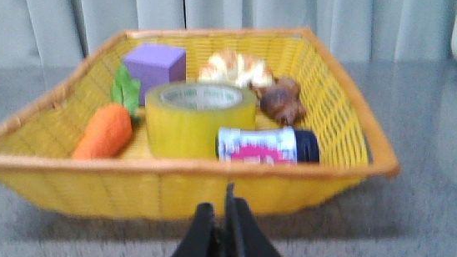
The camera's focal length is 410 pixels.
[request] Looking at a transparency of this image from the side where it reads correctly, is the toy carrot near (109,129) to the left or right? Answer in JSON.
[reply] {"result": "left"}
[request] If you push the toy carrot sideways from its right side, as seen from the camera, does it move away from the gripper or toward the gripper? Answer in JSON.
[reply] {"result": "away from the gripper"}
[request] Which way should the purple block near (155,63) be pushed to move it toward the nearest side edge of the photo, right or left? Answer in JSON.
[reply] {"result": "left"}
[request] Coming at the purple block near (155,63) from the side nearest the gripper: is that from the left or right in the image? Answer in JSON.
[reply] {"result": "right"}
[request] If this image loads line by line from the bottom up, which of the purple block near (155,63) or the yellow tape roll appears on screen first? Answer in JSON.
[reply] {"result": "the yellow tape roll"}
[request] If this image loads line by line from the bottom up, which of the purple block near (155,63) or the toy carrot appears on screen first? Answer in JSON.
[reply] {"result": "the toy carrot"}
